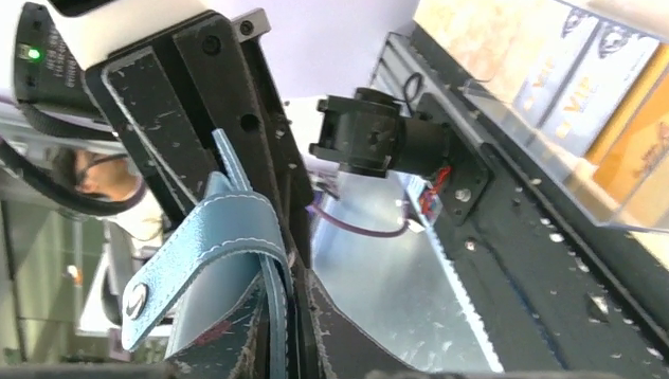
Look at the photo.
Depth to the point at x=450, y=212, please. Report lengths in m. 0.50
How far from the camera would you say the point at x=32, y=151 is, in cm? 75
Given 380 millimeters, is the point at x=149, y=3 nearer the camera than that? yes
